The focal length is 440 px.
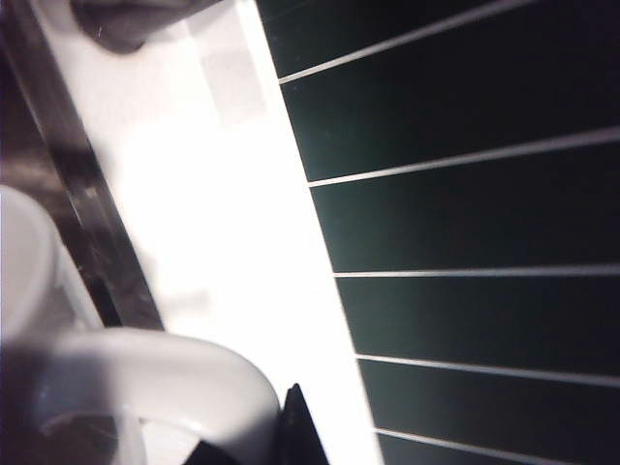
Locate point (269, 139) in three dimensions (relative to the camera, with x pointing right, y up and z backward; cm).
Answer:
(-3.4, 6.8, -32.8)

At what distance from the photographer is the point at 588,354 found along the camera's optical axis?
0.919 feet

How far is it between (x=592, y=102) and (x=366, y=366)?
0.836 ft

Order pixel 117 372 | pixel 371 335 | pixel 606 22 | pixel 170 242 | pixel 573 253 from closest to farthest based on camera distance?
pixel 117 372 < pixel 606 22 < pixel 573 253 < pixel 170 242 < pixel 371 335

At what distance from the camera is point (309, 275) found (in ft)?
1.174

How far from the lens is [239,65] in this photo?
0.318 metres

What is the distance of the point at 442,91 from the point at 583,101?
0.075m

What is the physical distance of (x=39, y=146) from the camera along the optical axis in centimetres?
22.8

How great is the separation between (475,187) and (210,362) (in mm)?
233

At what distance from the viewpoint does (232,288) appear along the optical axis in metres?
0.346

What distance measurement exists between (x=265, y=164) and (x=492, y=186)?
0.535 feet

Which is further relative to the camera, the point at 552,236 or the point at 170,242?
the point at 170,242

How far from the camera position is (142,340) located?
87 millimetres

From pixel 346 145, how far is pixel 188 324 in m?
0.166

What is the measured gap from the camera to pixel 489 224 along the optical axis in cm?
28.1

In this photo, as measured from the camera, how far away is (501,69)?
0.246m

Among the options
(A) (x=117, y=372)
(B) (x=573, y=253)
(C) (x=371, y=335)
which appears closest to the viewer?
(A) (x=117, y=372)

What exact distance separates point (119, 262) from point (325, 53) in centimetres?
18.6

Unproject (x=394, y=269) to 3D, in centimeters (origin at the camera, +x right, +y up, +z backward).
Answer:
(5.9, -2.9, -32.7)

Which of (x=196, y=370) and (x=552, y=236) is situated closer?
(x=196, y=370)

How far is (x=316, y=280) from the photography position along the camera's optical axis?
35.8cm

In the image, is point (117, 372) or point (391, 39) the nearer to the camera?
point (117, 372)

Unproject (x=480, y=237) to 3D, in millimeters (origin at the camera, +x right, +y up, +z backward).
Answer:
(107, -4, -287)
